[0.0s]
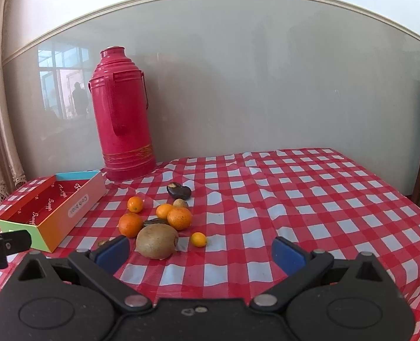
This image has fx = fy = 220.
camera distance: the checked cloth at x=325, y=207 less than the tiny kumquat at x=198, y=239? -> no
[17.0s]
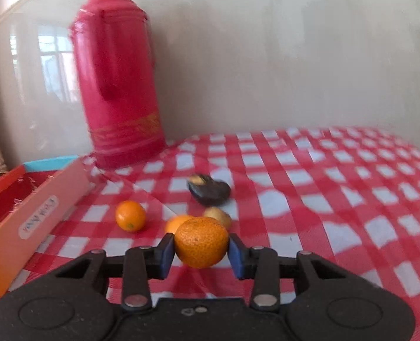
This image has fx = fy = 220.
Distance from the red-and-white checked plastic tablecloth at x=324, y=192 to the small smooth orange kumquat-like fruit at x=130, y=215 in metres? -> 0.224 m
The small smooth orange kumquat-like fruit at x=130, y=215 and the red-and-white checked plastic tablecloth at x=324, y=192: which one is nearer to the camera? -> the small smooth orange kumquat-like fruit
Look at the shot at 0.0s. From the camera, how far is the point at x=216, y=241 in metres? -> 0.308 m
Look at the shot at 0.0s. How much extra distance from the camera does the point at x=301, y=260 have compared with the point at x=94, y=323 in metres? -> 0.051 m
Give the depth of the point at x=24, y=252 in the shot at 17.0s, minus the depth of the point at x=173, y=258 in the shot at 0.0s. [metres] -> -0.114 m
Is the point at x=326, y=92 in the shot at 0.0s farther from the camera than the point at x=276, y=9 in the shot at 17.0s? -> yes
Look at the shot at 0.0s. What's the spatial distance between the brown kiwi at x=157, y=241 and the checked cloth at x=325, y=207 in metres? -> 0.295 m
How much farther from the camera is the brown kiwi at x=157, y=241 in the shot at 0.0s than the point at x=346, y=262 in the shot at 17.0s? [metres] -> 0.122 m
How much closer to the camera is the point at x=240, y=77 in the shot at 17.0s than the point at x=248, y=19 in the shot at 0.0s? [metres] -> 0.104 m
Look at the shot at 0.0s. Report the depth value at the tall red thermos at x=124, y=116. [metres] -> 0.502 m
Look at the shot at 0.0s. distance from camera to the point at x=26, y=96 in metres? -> 0.593 m
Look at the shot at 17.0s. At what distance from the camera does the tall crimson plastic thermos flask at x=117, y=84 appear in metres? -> 0.309 m
